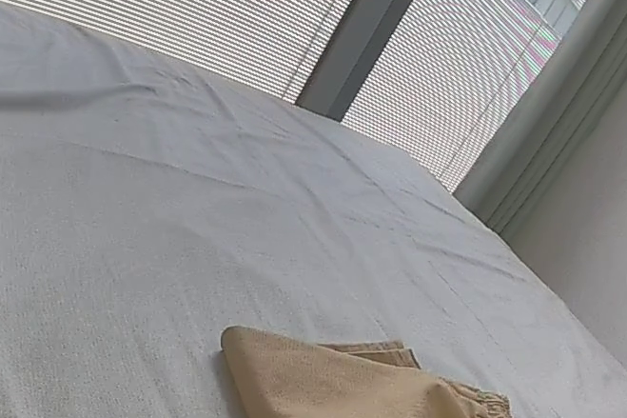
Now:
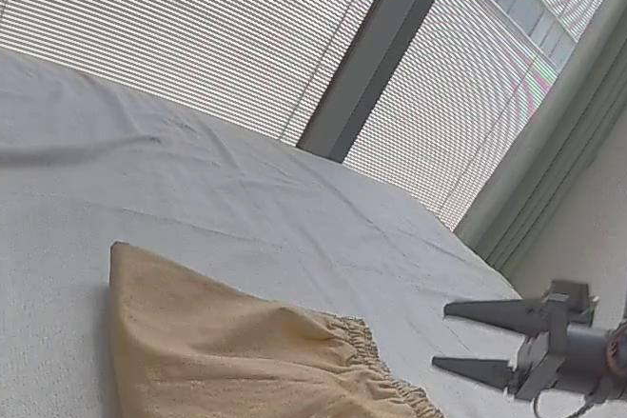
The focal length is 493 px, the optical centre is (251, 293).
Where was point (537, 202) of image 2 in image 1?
[537, 167]
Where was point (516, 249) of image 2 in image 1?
[515, 214]
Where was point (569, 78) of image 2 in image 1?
[570, 46]
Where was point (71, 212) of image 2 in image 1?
[61, 154]
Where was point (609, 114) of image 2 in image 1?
[613, 81]
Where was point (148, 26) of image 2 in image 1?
out of view
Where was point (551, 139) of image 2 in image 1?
[553, 103]
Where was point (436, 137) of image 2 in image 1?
[437, 98]
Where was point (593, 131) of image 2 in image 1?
[596, 97]
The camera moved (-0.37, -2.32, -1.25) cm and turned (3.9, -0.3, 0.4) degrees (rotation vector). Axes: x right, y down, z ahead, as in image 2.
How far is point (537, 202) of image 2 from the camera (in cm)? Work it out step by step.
Match in image 1: (537, 167)
Lens distortion: too large to triangulate
Depth by eye ≈ 178.2 cm
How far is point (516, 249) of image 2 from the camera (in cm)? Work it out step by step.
Match in image 1: (515, 214)
Lens distortion: too large to triangulate
Depth by eye ≈ 188.8 cm
